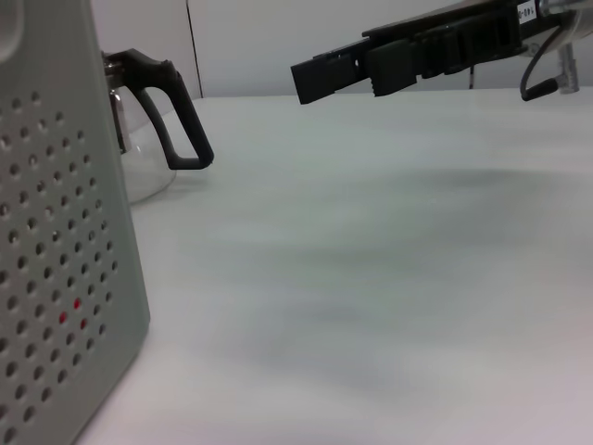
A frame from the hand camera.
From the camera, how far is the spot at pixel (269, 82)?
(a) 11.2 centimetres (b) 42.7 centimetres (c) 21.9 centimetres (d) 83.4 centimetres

(d) 83.4 centimetres

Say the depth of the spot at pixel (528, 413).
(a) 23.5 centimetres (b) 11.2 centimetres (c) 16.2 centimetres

(a) 23.5 centimetres

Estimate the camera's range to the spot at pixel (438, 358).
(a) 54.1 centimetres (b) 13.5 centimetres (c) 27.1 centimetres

(c) 27.1 centimetres

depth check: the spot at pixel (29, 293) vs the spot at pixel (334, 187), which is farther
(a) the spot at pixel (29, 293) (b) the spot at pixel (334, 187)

(b) the spot at pixel (334, 187)

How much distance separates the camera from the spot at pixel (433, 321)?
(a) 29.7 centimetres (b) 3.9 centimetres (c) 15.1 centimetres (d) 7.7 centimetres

(a) 29.7 centimetres

